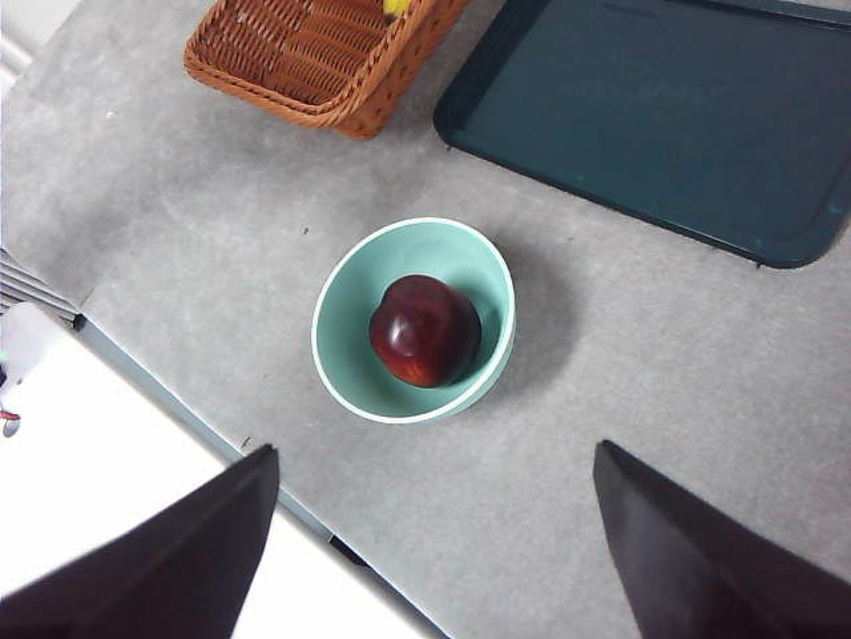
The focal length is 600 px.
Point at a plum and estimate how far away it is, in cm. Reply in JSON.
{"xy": [424, 329], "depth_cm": 32.0}
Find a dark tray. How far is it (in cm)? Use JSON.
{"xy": [665, 120], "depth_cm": 37.0}
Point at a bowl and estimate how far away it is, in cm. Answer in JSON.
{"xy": [349, 300], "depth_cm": 37.4}
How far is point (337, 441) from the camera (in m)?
0.378
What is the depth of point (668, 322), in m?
0.330
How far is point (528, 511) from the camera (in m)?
0.321
